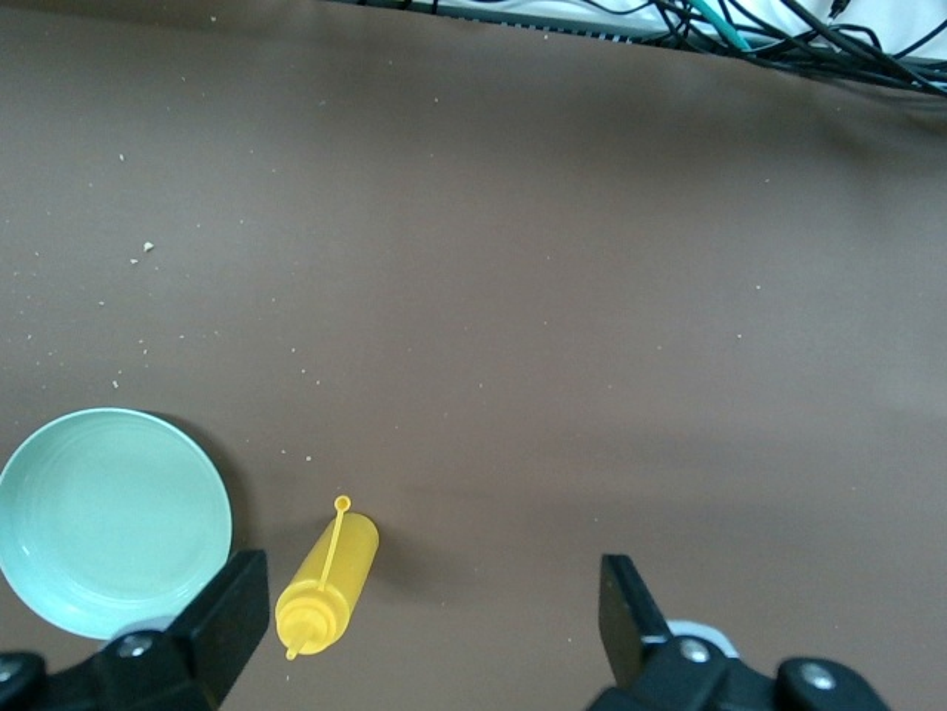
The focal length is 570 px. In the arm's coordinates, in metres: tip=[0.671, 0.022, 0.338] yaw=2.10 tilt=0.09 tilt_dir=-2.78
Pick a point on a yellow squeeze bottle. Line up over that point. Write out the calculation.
Yellow squeeze bottle: at (317, 600)
Spot straight below the gripper: (455, 415)
Error right in the image ≈ -0.091 m
Error up in the image ≈ -0.104 m
Image right, in the arm's axes = (cos(yaw), sin(yaw)) = (cos(2.10), sin(2.10)) = (-0.505, 0.863)
Image up, in the arm's axes = (-sin(yaw), cos(yaw)) = (-0.863, -0.505)
Move = error right · image right + error up · image up = -0.091 · (-0.505, 0.863) + (-0.104) · (-0.863, -0.505) = (0.136, -0.026) m
New position = tip + move = (0.671, 0.022) + (0.136, -0.026) = (0.807, -0.004) m
Length of the move = √(0.136² + (-0.026)²) = 0.138 m
Lined up before moving (within 0.02 m)? 0.138 ≥ 0.02, so no
